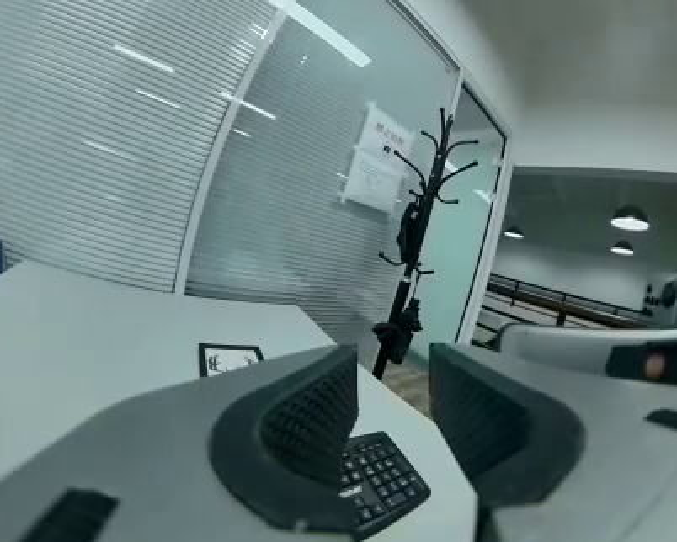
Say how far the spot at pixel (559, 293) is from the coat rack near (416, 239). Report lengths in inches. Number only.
227.9
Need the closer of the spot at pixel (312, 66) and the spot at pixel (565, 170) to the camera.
spot at pixel (312, 66)
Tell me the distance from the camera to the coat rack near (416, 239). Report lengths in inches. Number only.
39.3
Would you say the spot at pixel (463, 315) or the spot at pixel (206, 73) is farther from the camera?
spot at pixel (463, 315)
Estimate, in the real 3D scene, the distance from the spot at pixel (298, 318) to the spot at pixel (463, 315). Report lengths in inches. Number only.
61.8
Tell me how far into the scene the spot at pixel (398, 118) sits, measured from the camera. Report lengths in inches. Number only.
43.1
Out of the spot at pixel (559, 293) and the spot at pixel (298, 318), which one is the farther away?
spot at pixel (559, 293)
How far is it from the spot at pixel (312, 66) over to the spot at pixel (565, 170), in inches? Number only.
83.1
